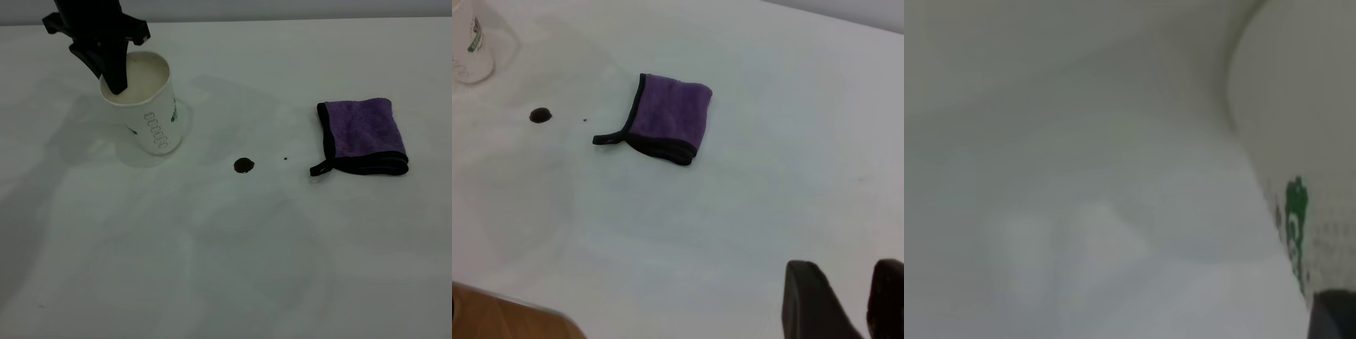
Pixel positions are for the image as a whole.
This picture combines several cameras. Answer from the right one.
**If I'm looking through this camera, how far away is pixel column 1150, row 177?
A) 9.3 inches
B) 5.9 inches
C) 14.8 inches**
A

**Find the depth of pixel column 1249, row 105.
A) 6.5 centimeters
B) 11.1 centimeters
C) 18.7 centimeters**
C

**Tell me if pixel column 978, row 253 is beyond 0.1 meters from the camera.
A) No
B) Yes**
B

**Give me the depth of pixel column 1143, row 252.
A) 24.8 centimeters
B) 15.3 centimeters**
A

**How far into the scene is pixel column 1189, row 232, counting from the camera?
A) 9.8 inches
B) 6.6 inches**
A

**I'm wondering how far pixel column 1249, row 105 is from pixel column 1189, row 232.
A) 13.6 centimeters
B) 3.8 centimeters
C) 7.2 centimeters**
C

